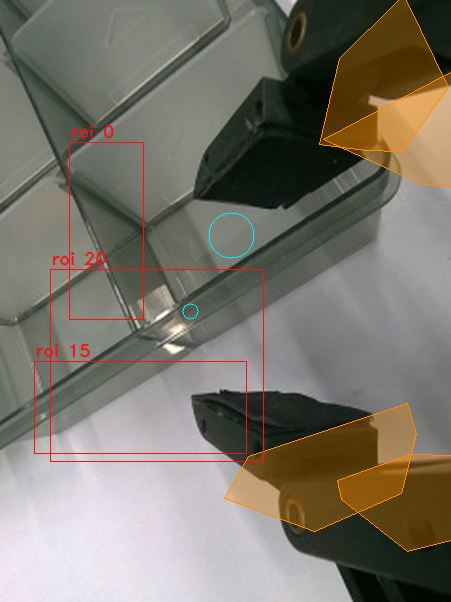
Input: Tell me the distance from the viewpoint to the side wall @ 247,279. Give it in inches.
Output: approximately 3.5 inches
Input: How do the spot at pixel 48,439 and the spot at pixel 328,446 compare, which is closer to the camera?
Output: the spot at pixel 328,446
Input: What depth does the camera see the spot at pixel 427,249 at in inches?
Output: approximately 4.4 inches
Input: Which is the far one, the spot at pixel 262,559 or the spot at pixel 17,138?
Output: the spot at pixel 17,138
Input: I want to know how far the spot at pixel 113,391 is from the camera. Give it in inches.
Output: approximately 5.1 inches
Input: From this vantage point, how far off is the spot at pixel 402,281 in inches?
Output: approximately 4.5 inches
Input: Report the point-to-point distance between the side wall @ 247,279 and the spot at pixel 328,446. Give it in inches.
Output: approximately 1.5 inches
